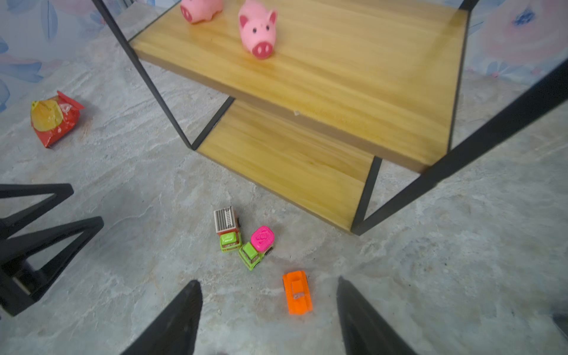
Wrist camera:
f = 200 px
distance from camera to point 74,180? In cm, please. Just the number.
33.8

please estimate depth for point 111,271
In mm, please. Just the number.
274

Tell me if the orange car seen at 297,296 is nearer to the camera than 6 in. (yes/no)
No.

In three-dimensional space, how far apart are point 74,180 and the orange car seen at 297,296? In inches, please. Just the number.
15.6

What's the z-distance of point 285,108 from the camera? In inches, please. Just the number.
6.2

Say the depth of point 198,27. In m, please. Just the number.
0.205

